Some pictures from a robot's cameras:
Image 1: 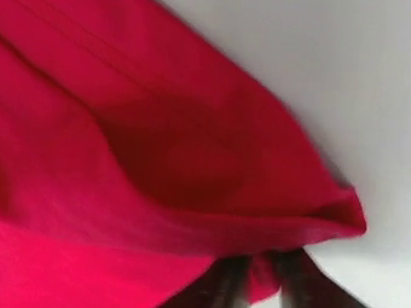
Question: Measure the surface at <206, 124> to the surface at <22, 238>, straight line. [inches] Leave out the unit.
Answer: 4

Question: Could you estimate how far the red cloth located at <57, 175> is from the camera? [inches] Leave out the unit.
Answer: 5

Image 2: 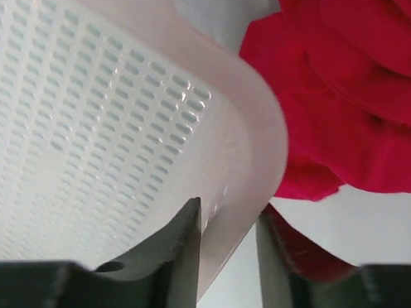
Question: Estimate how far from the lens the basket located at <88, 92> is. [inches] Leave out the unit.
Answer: 9

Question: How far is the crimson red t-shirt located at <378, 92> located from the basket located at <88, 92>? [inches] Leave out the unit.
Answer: 7

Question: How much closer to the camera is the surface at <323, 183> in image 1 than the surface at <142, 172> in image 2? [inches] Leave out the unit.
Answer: 5

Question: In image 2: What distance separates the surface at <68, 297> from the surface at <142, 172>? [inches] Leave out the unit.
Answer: 8

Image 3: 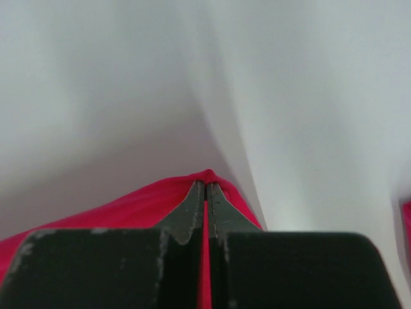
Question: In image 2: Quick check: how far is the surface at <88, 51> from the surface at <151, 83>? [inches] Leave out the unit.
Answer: 2

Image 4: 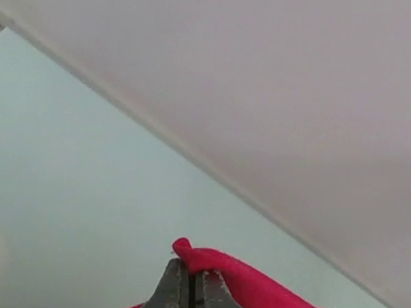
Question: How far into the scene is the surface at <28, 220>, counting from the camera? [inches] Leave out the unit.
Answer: 25

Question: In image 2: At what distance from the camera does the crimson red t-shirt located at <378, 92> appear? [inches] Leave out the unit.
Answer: 6

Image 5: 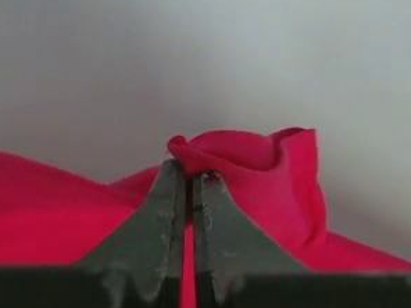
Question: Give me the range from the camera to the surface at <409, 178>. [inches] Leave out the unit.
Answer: 20

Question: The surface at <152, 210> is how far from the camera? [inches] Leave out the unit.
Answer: 4

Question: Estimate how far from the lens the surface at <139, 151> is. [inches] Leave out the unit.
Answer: 16

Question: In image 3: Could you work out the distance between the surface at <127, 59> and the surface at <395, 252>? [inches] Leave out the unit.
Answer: 14

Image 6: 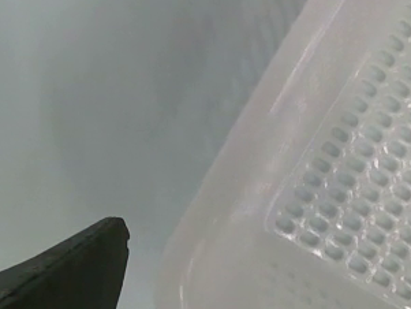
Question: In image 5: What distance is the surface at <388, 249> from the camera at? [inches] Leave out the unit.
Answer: 20

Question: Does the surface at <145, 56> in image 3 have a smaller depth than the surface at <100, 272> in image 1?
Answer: No

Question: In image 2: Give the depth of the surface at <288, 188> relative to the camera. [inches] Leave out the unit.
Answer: 8

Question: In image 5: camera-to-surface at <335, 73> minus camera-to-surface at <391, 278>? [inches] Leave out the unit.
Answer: 17

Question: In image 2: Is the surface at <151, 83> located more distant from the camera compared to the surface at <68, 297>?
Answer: Yes

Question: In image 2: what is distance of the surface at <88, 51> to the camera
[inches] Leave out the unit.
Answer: 8

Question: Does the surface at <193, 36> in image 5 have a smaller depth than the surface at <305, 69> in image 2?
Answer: No

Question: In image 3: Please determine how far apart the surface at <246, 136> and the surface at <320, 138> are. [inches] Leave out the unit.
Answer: 3

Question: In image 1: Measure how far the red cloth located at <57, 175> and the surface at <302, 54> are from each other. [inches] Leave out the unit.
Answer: 3

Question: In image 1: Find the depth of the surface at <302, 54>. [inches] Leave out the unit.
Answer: 4

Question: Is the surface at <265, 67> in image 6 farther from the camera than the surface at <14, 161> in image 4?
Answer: No

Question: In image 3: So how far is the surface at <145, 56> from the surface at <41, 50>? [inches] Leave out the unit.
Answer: 5

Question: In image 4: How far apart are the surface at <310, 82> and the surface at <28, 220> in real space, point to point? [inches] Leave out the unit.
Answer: 17

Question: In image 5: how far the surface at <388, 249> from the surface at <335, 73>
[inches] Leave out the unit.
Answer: 7

